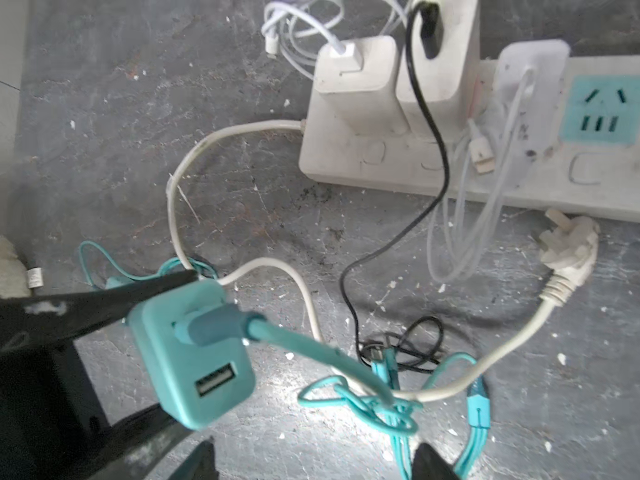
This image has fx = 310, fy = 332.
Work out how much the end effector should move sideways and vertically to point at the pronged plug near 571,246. Shift it 158 mm right and 17 mm up.
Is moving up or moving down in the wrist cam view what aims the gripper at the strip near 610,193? Shift up, then it points at the strip near 610,193.
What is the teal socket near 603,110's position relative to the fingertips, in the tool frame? You'd move 159 mm right, 89 mm up and 134 mm forward.
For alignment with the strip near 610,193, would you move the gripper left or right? Right, no doubt.
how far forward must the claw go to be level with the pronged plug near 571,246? The pronged plug near 571,246 is 122 mm ahead.
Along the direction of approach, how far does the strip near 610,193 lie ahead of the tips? Approximately 114 mm.
